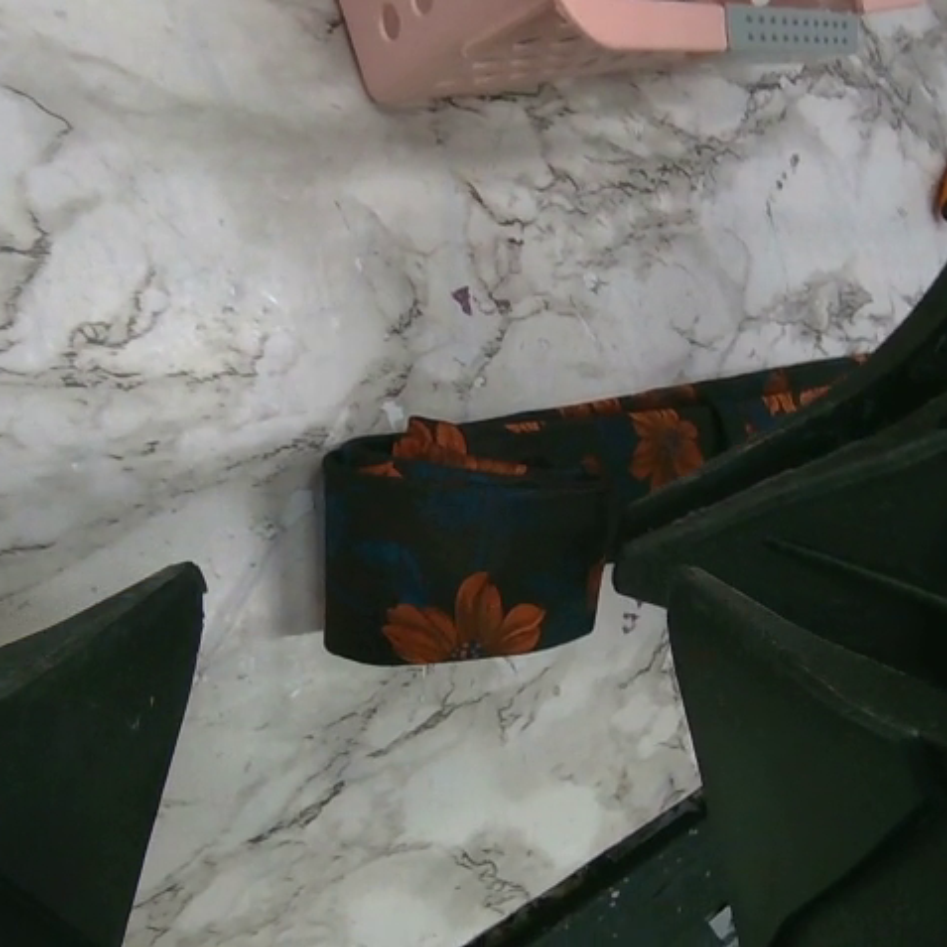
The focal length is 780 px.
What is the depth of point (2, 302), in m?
0.169
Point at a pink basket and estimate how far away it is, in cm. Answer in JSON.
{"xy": [425, 50], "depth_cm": 19.7}
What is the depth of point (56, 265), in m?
0.175
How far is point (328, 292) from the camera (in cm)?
21.9
